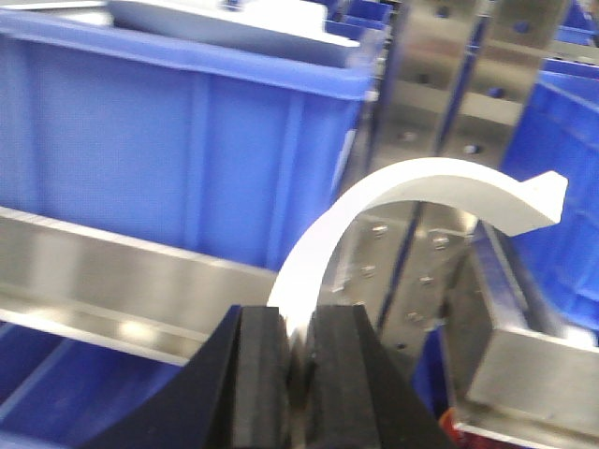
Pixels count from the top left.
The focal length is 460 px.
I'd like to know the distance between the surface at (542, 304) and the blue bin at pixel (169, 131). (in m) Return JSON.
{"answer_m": 0.330}
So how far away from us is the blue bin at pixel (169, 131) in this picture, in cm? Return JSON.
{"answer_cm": 32.2}
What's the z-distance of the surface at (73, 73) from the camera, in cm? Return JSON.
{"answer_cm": 31.1}
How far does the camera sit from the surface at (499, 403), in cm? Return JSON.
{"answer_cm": 36.8}
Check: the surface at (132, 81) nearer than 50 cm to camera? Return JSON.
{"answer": true}
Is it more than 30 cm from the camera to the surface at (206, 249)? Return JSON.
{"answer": true}
